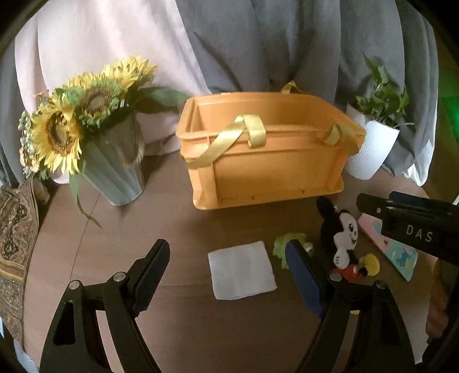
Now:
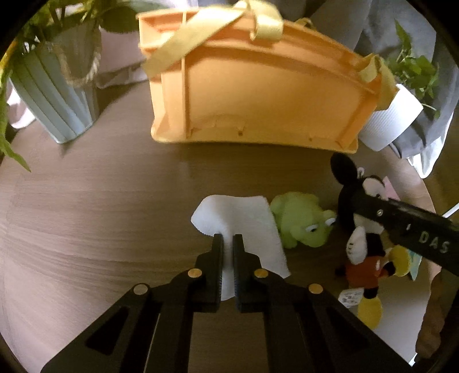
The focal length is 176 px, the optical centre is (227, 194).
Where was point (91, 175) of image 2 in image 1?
[153, 232]
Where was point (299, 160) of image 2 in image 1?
[295, 209]
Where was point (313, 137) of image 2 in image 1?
[304, 189]
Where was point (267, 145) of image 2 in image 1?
[272, 202]
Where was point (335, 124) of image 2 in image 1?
[320, 176]
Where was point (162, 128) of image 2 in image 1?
[201, 200]
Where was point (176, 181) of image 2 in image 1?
[215, 234]
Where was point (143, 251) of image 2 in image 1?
[199, 277]
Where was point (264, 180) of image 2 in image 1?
[271, 227]
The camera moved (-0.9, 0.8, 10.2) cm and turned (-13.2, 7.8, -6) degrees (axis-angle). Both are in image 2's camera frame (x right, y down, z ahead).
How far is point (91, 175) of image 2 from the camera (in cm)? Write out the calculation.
Same point in image 1: (153, 232)
Lens distortion: too large to triangulate
Estimated depth: about 15.3 cm
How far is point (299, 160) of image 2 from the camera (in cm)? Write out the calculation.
Same point in image 1: (295, 209)
Lens distortion: too large to triangulate
Estimated depth: about 19.5 cm
